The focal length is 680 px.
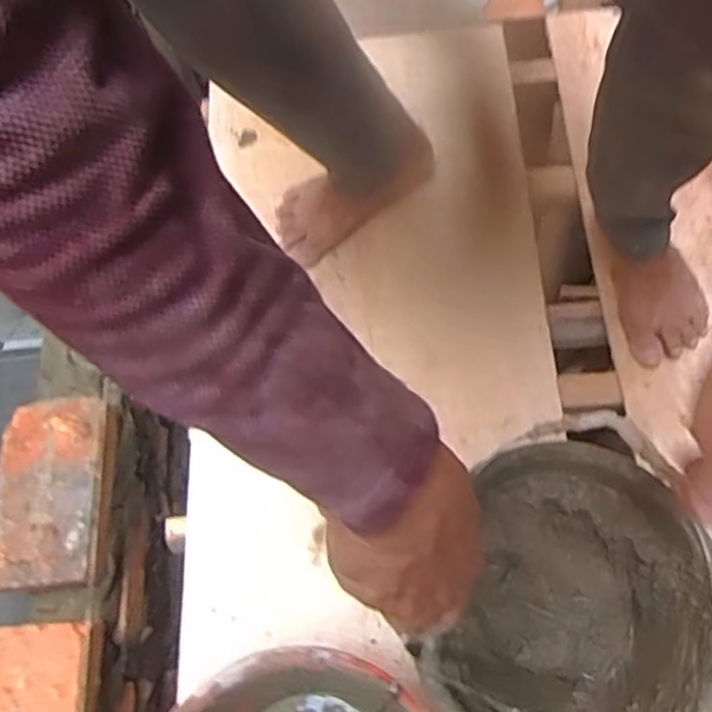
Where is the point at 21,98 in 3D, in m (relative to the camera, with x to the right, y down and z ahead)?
(-0.095, -0.073, 0.197)

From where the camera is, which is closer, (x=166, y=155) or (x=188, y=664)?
(x=166, y=155)

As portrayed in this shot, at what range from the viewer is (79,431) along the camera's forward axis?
2.398 ft

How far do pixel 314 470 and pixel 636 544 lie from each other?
400 millimetres

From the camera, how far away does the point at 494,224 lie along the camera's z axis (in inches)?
32.68

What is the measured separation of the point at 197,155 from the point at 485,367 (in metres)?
0.569

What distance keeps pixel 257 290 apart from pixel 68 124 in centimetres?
8.4

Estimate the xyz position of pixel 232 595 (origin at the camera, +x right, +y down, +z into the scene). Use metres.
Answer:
(-0.123, 0.240, 0.705)

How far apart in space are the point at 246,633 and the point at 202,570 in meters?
0.078

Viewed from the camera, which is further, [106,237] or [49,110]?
[106,237]

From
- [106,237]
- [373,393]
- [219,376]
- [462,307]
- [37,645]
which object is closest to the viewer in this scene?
[106,237]

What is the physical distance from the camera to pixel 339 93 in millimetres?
644

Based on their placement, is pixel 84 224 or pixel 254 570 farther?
pixel 254 570

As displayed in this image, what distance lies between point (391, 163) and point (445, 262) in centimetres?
13.8

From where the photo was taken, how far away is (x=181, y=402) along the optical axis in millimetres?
265

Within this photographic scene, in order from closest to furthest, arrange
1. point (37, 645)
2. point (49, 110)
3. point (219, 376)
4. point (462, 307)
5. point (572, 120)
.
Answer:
point (49, 110) < point (219, 376) < point (37, 645) < point (462, 307) < point (572, 120)

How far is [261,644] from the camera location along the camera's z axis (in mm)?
682

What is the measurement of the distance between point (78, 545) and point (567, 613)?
467 mm

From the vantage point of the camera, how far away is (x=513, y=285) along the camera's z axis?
802mm

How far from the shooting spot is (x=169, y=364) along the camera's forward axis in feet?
0.824

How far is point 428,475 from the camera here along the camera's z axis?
313mm

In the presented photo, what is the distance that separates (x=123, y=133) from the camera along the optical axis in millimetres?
216

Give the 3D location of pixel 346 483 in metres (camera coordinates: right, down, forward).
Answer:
(-0.004, 0.054, 0.293)
